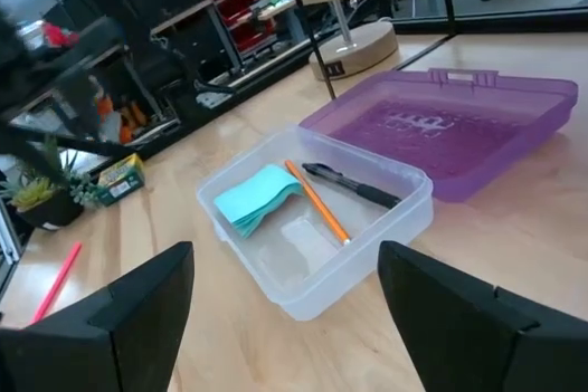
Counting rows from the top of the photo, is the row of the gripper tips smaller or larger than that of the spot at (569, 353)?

smaller

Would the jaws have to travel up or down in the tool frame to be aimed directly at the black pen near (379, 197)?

down

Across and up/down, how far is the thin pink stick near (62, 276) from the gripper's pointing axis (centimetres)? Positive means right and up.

(-24, -20)

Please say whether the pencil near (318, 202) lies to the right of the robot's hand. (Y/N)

Y

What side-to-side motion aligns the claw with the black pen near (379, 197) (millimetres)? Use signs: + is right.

90

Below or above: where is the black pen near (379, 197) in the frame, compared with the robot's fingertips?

above

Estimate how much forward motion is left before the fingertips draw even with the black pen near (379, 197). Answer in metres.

0.17

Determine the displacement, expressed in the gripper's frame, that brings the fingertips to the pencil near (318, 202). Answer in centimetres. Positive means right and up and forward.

(5, -6, 19)

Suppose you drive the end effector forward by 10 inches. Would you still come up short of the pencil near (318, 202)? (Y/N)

N

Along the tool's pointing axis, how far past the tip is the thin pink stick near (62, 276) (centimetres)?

28

